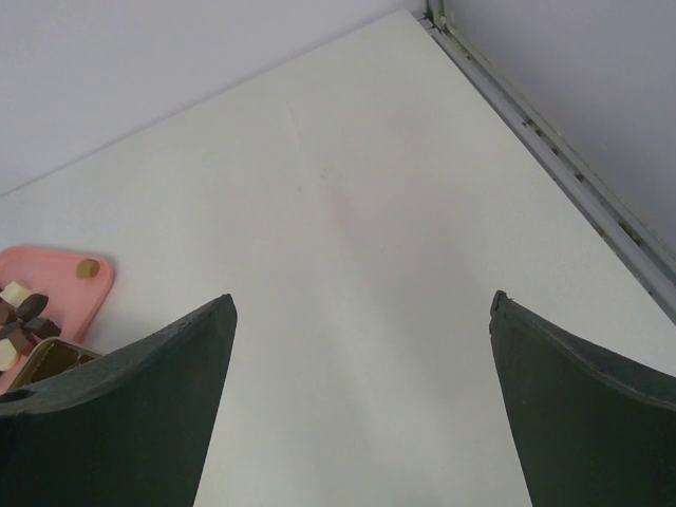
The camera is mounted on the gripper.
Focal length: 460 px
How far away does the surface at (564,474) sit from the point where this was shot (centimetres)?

Around 9.2 centimetres.

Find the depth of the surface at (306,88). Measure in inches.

Roughly 25.3 inches.

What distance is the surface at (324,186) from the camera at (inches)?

I'd say 21.1 inches.

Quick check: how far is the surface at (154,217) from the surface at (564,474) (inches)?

Close to 23.0 inches.

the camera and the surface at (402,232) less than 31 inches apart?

Yep

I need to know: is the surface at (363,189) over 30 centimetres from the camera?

Yep

